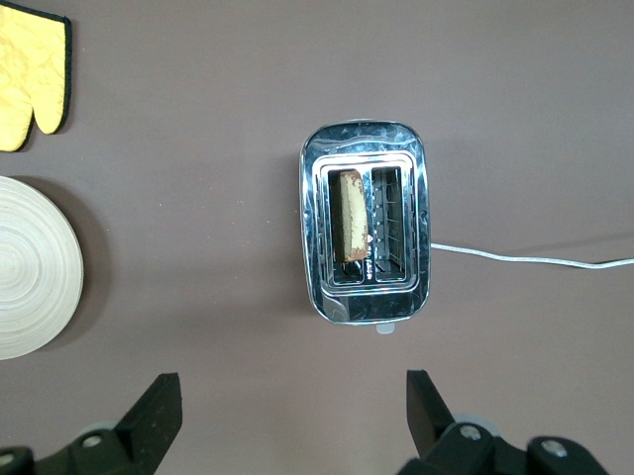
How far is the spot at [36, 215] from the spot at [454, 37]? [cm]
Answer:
73.1 centimeters
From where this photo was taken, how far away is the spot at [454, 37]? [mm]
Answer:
611 millimeters
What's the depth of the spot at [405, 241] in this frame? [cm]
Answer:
47.1 centimeters
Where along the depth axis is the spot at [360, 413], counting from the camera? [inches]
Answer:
26.7 inches
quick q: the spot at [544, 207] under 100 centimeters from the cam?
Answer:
yes
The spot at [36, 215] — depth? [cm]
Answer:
61.2 centimeters
